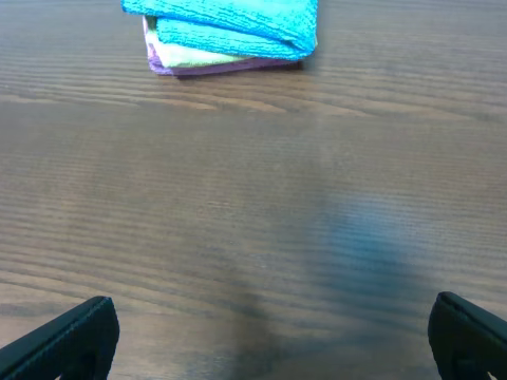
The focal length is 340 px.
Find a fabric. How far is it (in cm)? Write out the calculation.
Position in the image: (258, 27)
Endpoints: (157, 30), (315, 30)
Apparent size = 315 - 157 = 158 px
Real size ≈ 13.2 cm
Depth = focal length * real size / apparent size = 340 * 13.2 / 158 = 28.4 cm
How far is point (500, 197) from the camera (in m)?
0.24
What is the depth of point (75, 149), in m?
0.28
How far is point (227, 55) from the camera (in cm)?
30.5
